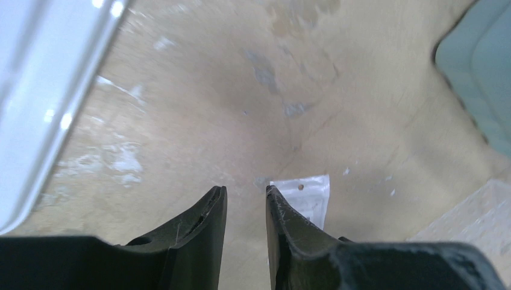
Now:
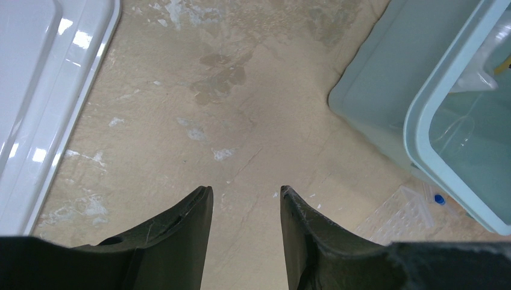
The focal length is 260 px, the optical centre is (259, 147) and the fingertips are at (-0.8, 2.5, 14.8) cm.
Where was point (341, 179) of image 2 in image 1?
[425, 161]
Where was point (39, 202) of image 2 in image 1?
[56, 144]
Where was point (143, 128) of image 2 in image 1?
[198, 59]
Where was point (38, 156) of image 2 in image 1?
[56, 78]
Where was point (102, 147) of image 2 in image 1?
[143, 79]
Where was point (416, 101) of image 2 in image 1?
out of view
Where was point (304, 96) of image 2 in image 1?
[405, 44]
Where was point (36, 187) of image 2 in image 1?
[52, 122]
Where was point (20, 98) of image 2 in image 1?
out of view
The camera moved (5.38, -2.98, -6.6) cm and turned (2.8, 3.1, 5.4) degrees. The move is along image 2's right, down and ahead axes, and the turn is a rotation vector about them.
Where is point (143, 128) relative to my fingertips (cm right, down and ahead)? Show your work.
Match in image 1: (198, 59)
Lens distortion: small
Without the rotation = (198, 59) rotated by (-2.8, -3.1, -5.4) degrees = (177, 78)
Disparity in y = 78 - 128 = -50 px
Pixels from centre = 78 - 147 = -69 px
Depth = (focal length × move down - pixels from centre × move ahead) / disparity = (260 × (-2.98) - (-69) × (-6.6)) / (-50) = (-774.8 - 455.4) / (-50) = -1230.2 / (-50) = 24.6 cm
Right of the camera = (x - centre x) × depth / focal length = (143 - 259) × 24.6 / 260 = -11.0 cm
Down from the camera = (y - centre y) × depth / focal length = (128 - 147) × 24.6 / 260 = -1.8 cm
Offset = (right, down, depth) - fingertips = (-11.0, -1.8, 24.6) - (-0.8, 2.5, 14.8) = (-10.2, -4.3, 9.8) cm
Between the fingers? no
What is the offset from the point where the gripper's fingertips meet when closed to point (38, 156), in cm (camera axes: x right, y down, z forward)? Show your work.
Match in image 1: (56, 78)
Lens distortion: small
Without the rotation = (56, 78) rotated by (-2.8, -3.1, -5.4) degrees = (29, 109)
Disparity in y = 109 - 156 = -47 px
Pixels from centre = 109 - 147 = -38 px
Depth = (focal length × move down - pixels from centre × move ahead) / disparity = (260 × (-2.98) - (-38) × (-6.6)) / (-47) = (-774.8 - 250.8) / (-47) = -1025.6 / (-47) = 21.8 cm
Right of the camera ≈ -18.8 cm
Down from the camera ≈ 0.7 cm
Offset = (right, down, depth) - fingertips = (-18.8, 0.7, 21.8) - (-0.8, 2.5, 14.8) = (-18.0, -1.8, 7.0) cm
Between the fingers? no
